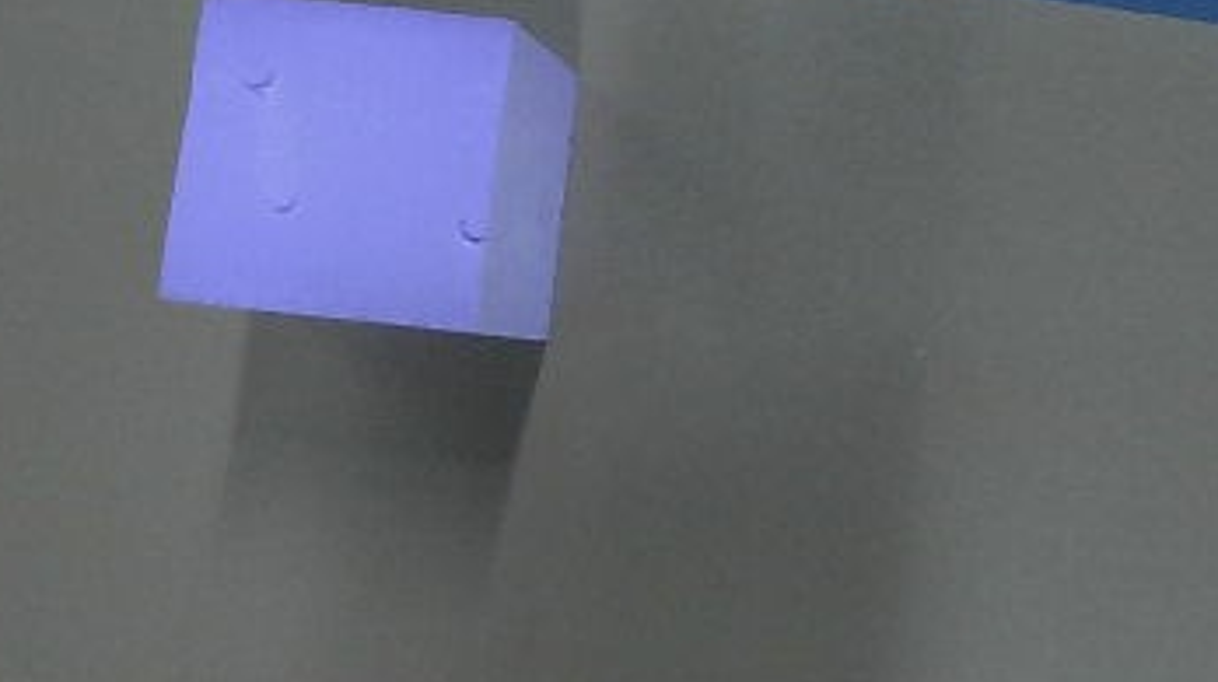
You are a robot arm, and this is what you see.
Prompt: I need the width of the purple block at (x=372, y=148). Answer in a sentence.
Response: A gripper closing on the purple block at (x=372, y=148) needs an opening of about 7.8 centimetres.

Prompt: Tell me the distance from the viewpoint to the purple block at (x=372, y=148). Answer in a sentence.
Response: The purple block at (x=372, y=148) sits 30.6 centimetres from the camera.

